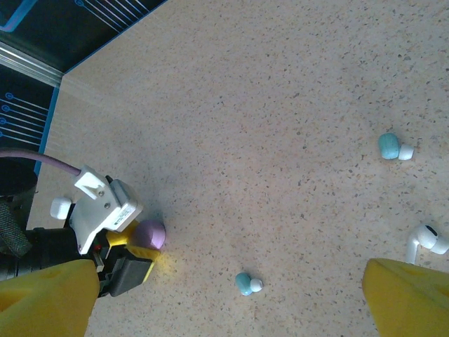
> Which direction, left or right, would the teal earbud at 248,283 need to go to end up on the other side of the white stemmed earbud at 424,241 as seen by the camera?
right
> If the camera were pointing due south, would the white stemmed earbud at 424,241 be east or west of the teal earbud at 248,283?
west
